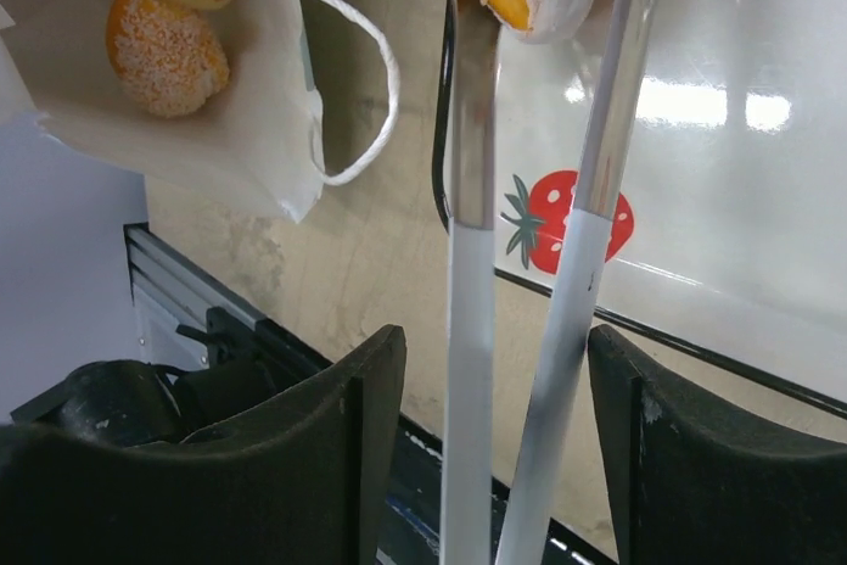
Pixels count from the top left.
<question>With pixel x increasing to the right, is the image centre's x minus the bun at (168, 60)'s x-coordinate negative or positive?</question>
<answer>positive</answer>
<question>Would it be wrong to say the part of the strawberry-print white tray at (809, 251) is in the left half of the picture?</question>
<answer>yes</answer>
<question>If you had to point to where the bun is, would you point left or right of centre?</question>
<answer>left</answer>
